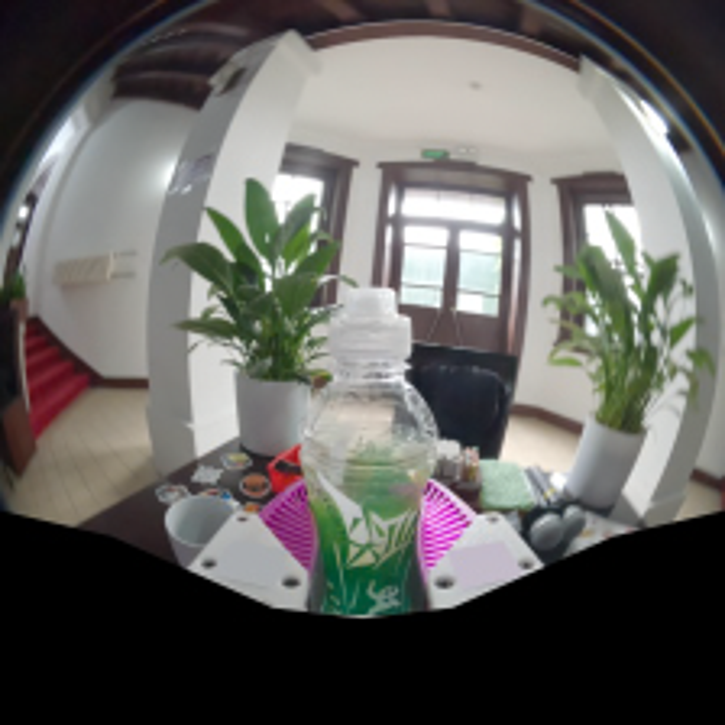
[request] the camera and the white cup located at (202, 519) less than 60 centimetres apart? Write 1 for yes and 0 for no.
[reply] 1
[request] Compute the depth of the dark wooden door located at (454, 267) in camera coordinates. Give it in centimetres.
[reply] 311
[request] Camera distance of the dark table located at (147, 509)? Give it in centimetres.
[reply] 27
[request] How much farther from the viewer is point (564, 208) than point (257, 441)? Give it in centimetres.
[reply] 161
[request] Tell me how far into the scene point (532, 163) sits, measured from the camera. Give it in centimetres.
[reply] 217
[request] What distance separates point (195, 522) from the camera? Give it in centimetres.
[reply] 23
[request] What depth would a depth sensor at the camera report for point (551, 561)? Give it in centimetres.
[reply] 22
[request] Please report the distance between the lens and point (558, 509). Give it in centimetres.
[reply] 29
